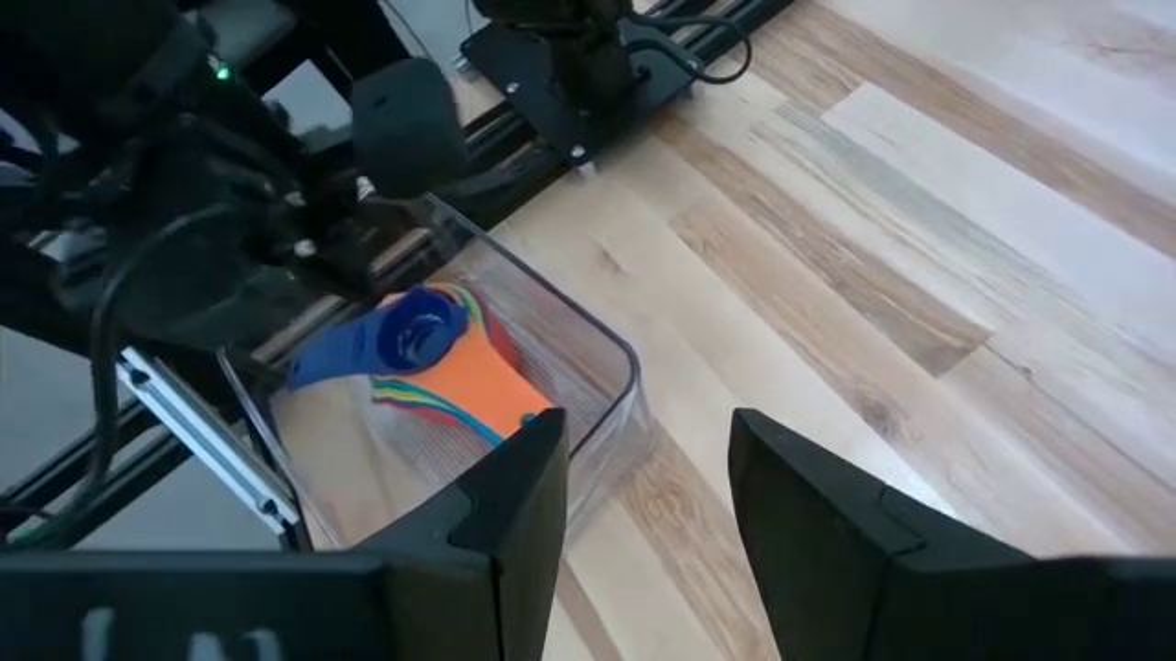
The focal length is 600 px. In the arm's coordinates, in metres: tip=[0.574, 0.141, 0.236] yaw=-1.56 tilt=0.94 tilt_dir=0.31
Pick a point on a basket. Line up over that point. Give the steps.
Basket: pixel (616, 368)
Going straight down, the gripper lands at: (791, 584)
Gap right in the image ≈ -0.088 m
Gap up in the image ≈ 0.133 m
Image right, in the arm's axes = (cos(yaw), sin(yaw)) = (cos(-1.56), sin(-1.56)) = (0.011, -1.000)
Image up, in the arm's axes = (-sin(yaw), cos(yaw)) = (1.000, 0.011)
Move = gap right * image right + gap up * image up = -0.088 * (0.011, -1.000) + 0.133 * (1.000, 0.011) = (0.132, 0.089) m
Goal = tip + move = (0.574, 0.141) + (0.132, 0.089) = (0.706, 0.230) m
Length of the move = sqrt(0.132^2 + 0.089^2) = 0.159 m
Lined up to begin with (within 0.02 m)? 0.159 >= 0.02, so no
